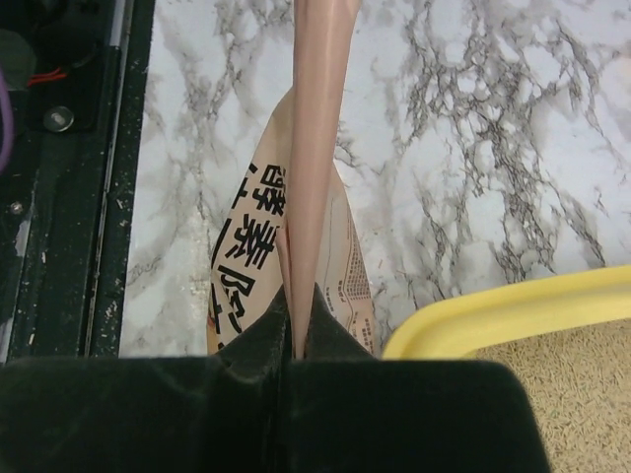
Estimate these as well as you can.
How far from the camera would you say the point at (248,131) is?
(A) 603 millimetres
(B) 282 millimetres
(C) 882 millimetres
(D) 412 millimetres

(D) 412 millimetres

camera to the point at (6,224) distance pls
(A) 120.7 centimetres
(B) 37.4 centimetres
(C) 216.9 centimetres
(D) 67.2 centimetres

(B) 37.4 centimetres

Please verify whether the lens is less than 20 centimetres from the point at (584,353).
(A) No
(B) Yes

(A) No

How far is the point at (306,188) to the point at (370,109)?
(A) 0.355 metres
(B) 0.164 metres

(A) 0.355 metres

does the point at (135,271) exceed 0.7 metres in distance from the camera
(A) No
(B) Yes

(A) No

